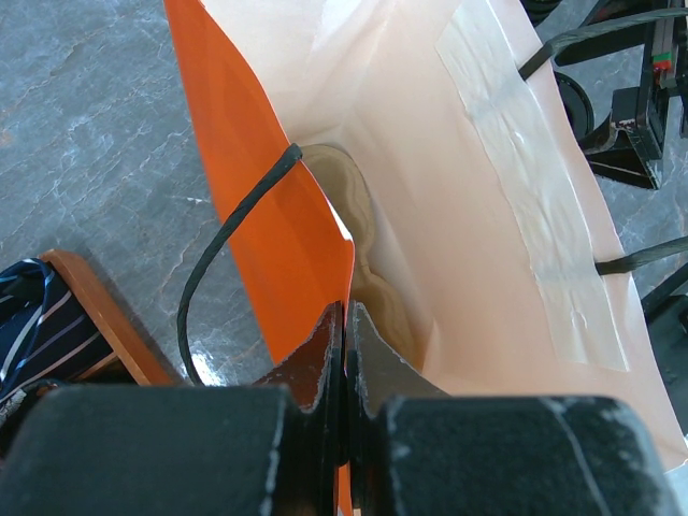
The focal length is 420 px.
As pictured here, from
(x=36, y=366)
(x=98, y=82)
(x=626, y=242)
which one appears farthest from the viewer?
(x=626, y=242)

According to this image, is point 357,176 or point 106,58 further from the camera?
point 106,58

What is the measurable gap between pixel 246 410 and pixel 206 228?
35.8cm

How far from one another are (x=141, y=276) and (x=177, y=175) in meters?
0.093

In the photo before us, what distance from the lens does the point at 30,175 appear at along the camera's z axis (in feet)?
1.133

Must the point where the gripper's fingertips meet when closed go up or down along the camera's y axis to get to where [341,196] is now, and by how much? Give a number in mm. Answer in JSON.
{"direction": "up", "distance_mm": 70}

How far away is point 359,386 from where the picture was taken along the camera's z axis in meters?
0.079

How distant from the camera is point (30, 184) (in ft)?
1.131

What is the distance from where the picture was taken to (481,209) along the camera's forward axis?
246 millimetres

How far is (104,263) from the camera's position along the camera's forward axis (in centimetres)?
34.8

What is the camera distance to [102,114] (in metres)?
0.363

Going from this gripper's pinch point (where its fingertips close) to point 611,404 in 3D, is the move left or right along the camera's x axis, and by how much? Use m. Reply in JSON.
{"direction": "right", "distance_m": 0.023}

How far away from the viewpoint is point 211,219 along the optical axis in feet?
1.216

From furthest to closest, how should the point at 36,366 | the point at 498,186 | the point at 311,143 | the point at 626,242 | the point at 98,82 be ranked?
the point at 626,242, the point at 98,82, the point at 311,143, the point at 36,366, the point at 498,186

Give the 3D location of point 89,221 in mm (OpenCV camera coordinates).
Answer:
(-218, -31, 350)

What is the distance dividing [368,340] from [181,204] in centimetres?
30.9

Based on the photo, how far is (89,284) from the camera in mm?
319

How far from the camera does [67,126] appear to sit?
356 millimetres

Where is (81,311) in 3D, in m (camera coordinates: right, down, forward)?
(-0.190, 0.037, 0.294)

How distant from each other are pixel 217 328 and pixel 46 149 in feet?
0.681

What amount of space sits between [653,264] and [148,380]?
1.683 feet

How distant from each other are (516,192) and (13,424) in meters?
0.323

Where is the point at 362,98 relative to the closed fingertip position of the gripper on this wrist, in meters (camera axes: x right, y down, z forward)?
(0.010, -0.129, 0.139)

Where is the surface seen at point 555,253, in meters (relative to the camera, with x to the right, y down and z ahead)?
(0.103, -0.003, 0.211)

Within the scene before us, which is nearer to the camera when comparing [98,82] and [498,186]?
[498,186]

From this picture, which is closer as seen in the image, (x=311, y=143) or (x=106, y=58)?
(x=311, y=143)

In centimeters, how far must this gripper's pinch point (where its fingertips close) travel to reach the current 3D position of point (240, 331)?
23.8
